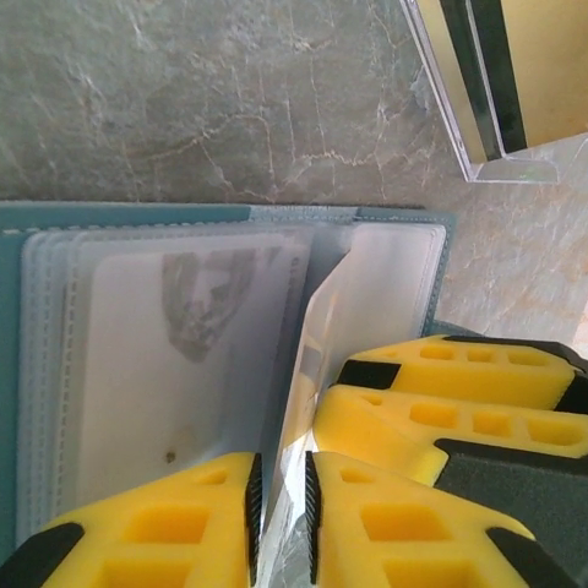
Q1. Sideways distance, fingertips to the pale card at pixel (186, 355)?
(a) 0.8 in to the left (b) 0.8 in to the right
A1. (a)

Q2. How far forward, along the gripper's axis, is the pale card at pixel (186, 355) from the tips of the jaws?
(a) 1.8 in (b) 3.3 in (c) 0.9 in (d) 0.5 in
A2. (d)

